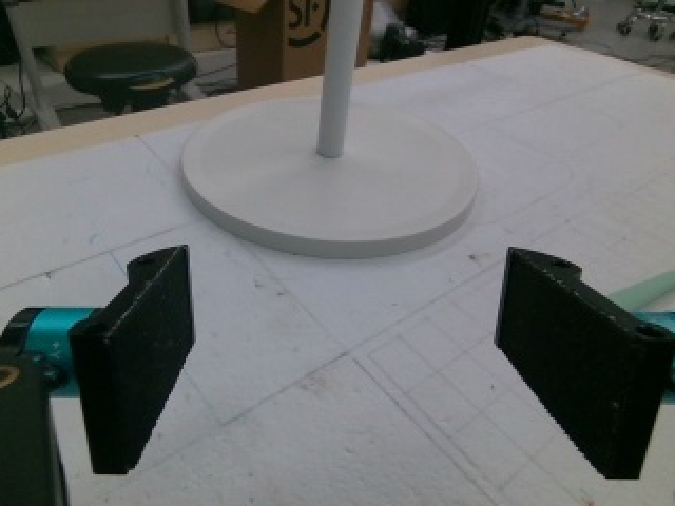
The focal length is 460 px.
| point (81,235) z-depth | 10.1 inches |
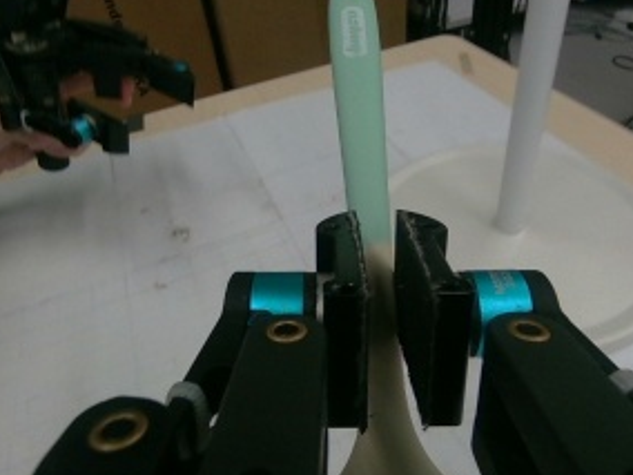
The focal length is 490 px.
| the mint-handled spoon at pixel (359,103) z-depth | 4.8 inches |
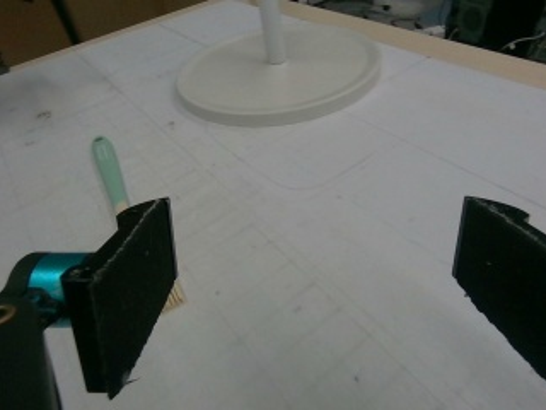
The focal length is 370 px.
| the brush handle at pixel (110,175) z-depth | 11.4 inches |
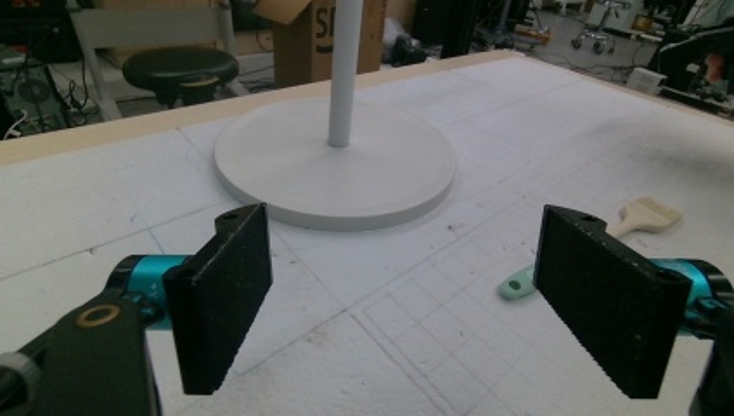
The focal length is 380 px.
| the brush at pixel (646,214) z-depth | 12.0 inches |
